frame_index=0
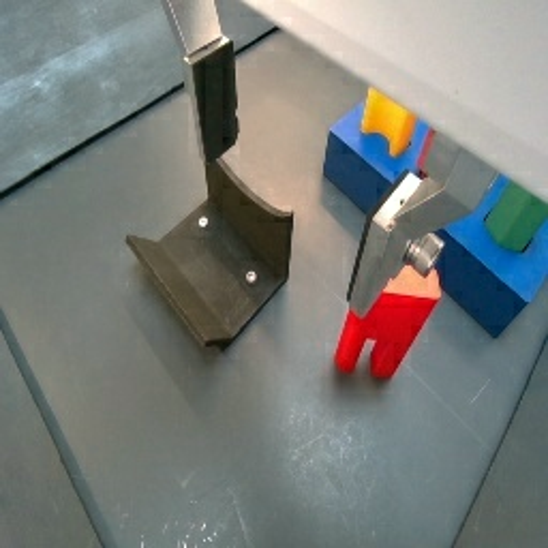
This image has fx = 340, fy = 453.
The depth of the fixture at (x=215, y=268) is 0.339 m.
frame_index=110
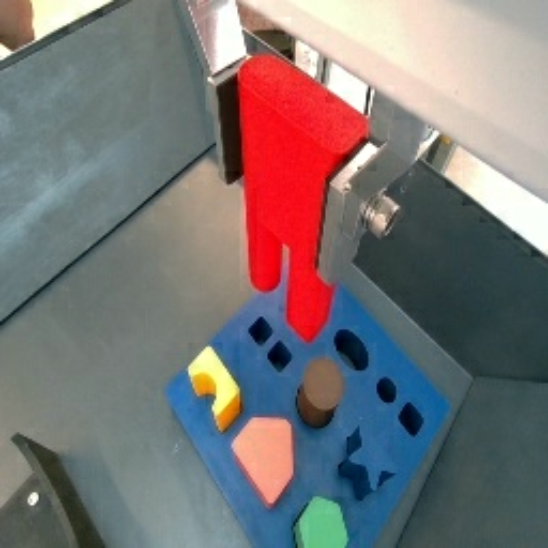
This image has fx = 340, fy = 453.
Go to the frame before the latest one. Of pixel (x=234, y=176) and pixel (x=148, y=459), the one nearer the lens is pixel (x=148, y=459).
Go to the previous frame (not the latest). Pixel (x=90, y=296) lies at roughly 0.330 m from the camera.
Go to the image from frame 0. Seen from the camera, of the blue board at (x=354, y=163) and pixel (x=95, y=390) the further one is the blue board at (x=354, y=163).
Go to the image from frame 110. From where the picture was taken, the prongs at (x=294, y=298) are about 0.167 m away.
